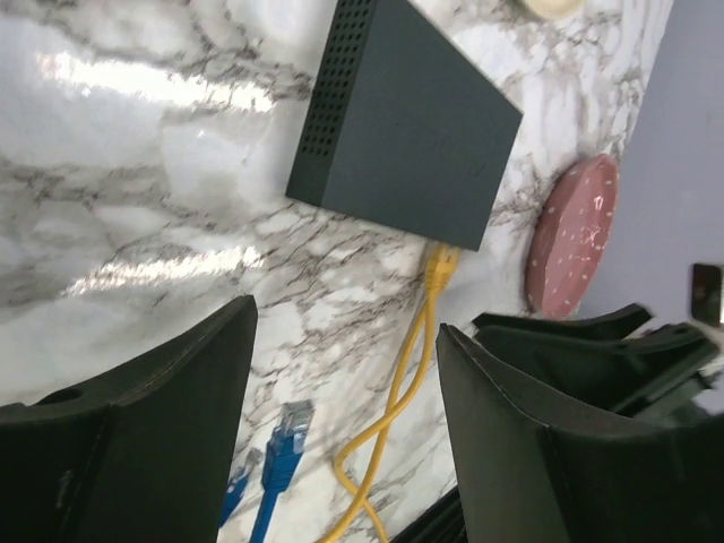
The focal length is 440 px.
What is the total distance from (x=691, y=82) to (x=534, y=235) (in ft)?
1.164

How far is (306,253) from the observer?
0.230m

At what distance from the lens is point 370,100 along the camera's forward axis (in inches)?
7.65

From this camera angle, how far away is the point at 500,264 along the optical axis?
40.9cm

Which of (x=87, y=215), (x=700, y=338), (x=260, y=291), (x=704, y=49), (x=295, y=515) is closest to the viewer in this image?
(x=87, y=215)

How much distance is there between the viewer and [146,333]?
0.589 feet

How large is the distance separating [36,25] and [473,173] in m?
0.220

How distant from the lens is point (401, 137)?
0.216 meters

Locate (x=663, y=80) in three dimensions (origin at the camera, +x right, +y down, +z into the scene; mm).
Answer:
(401, -263, 587)

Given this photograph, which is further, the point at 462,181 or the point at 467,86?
the point at 462,181

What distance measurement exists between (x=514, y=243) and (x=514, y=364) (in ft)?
0.579

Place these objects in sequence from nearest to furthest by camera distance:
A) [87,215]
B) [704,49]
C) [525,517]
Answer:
[525,517], [87,215], [704,49]

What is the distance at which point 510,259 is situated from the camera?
420 millimetres

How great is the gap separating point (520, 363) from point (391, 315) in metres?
0.088

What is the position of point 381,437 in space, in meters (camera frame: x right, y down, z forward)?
(0.012, 0.114, 0.314)

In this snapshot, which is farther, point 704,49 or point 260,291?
point 704,49

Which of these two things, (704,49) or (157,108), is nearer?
(157,108)

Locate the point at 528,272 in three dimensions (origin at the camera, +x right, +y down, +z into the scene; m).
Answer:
(0.168, -0.005, 0.453)

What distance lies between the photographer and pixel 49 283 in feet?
0.487

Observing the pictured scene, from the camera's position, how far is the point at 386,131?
0.680ft

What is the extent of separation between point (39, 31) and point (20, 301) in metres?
0.083

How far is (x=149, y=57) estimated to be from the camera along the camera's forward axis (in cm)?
14.9

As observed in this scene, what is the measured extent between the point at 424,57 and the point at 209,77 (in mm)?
103
